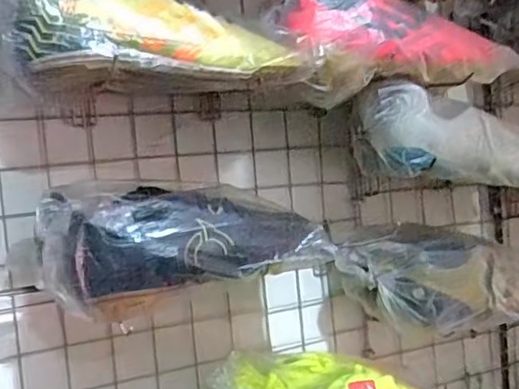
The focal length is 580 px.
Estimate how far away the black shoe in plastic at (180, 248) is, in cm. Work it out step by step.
Edges: (37, 250), (334, 250)
True size: about 29.0 cm
Size in the image = 334 - 37 = 297 px
Depth = focal length * true size / size in the image = 580 * 29.0 / 297 = 56.6 cm
